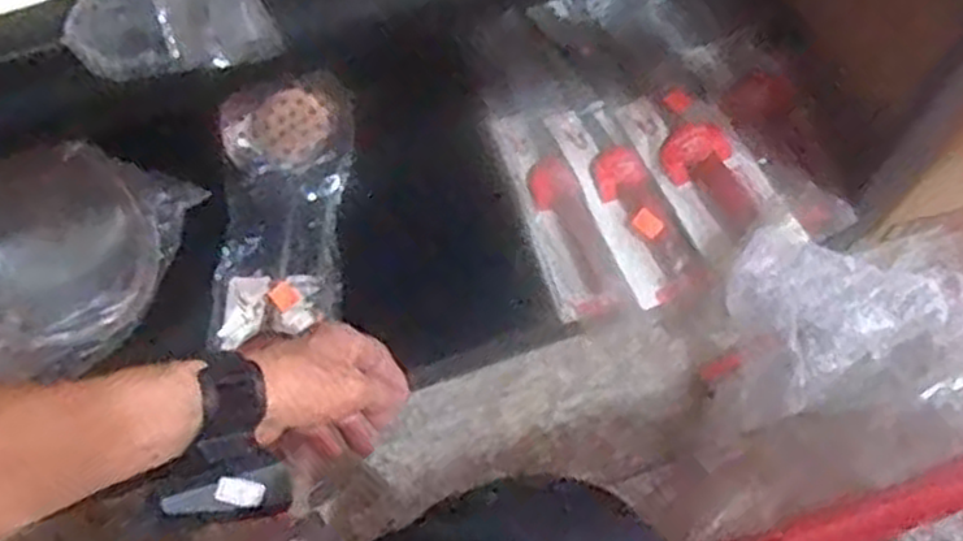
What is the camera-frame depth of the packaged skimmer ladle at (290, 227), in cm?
77.2
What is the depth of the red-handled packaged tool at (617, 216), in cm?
79.1
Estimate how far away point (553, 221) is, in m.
0.780
